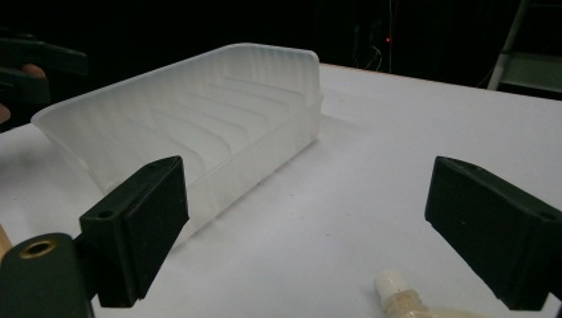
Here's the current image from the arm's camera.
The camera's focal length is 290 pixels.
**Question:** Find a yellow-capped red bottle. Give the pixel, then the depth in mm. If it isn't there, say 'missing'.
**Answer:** missing

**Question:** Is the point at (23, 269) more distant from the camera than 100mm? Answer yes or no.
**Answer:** No.

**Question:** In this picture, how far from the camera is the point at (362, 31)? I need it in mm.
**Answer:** 1696mm.

